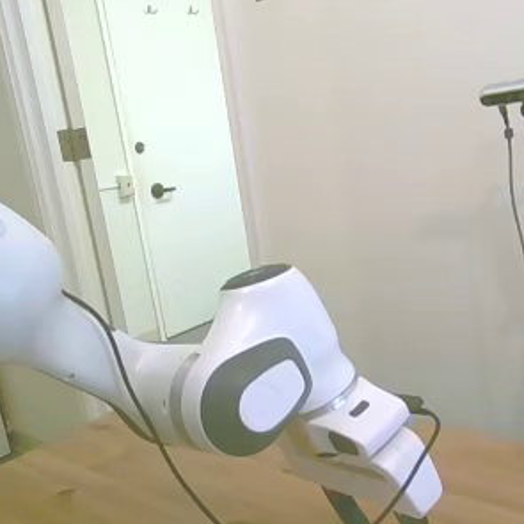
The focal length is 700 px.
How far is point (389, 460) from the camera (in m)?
0.612
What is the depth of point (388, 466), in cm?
60.9
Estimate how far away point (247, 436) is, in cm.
56.3
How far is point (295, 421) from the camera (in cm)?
64.6
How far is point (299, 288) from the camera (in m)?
0.620
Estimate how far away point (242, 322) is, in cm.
59.4
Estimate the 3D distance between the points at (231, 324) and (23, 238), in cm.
19.3
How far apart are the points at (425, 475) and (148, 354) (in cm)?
27.4
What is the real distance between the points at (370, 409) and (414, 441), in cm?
4.8
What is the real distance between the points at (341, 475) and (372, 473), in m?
0.051
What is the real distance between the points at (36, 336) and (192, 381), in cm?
13.3
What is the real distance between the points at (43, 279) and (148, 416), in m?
0.199
